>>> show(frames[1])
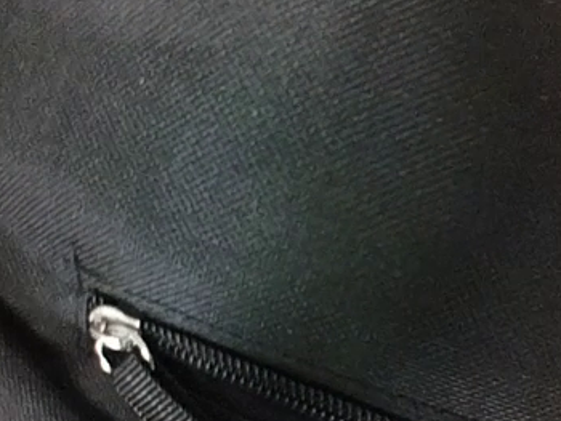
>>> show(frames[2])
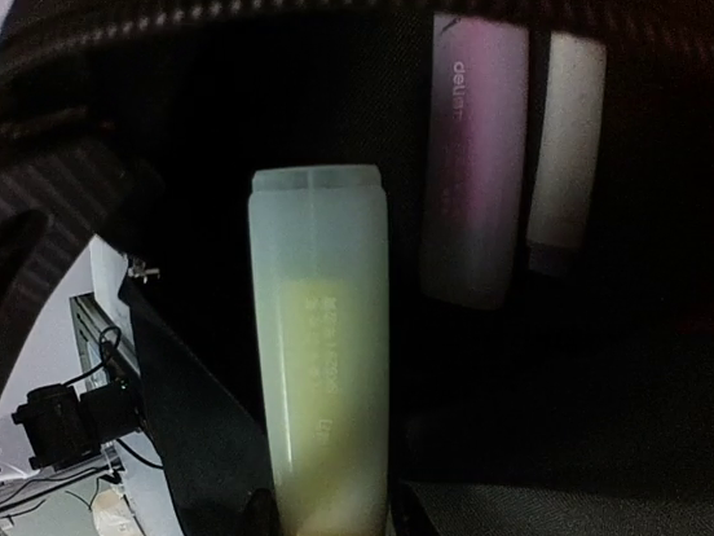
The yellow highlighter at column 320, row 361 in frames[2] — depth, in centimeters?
8.2 centimeters

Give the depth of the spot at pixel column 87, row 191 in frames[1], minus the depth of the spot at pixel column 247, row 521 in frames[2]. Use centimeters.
2.4 centimeters

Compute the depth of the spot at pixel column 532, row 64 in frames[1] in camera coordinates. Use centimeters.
6.8 centimeters

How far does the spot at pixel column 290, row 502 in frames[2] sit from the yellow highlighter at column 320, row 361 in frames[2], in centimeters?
3.3 centimeters

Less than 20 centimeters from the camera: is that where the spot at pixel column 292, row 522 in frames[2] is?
yes

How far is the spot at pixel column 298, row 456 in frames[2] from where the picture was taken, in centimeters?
8.2 centimeters

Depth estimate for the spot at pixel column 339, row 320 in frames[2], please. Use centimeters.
8.1 centimeters

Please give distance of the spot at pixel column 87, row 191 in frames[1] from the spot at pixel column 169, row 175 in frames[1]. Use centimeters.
2.0 centimeters

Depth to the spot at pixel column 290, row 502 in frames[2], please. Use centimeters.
8.4 centimeters

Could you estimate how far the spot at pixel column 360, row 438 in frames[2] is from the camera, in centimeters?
8.3 centimeters

